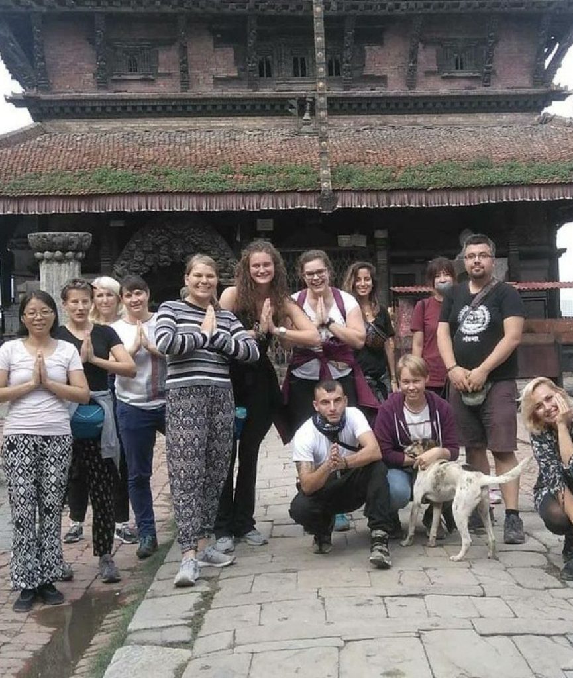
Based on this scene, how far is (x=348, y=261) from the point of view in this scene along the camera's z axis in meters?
15.8

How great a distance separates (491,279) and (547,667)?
2678 mm

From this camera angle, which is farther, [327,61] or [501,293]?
[327,61]

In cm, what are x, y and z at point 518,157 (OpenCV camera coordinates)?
(452, -353, 1452)

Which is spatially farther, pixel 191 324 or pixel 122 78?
pixel 122 78

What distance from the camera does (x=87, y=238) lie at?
931 centimetres

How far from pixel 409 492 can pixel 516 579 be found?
873 mm

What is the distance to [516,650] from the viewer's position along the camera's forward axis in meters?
3.08

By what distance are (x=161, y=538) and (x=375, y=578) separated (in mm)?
2060

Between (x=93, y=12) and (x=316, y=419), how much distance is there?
1472 cm

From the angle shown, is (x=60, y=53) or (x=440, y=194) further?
(x=60, y=53)

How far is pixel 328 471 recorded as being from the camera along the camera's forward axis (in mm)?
4336

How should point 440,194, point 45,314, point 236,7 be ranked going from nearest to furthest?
point 45,314, point 440,194, point 236,7

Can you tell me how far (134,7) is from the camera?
16203 millimetres

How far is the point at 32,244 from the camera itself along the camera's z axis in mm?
9102

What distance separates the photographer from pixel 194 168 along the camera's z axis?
14.0 m

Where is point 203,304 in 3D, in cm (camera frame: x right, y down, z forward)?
(-50, -20, 445)

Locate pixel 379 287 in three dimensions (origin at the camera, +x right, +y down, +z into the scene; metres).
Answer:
(1.95, -1.08, 15.65)

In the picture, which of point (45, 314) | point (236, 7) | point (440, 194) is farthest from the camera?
point (236, 7)

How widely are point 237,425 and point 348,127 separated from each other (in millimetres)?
13273

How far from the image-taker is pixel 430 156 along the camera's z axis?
14.8m

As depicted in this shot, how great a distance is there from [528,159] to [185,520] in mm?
12262

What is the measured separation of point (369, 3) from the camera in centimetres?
1634
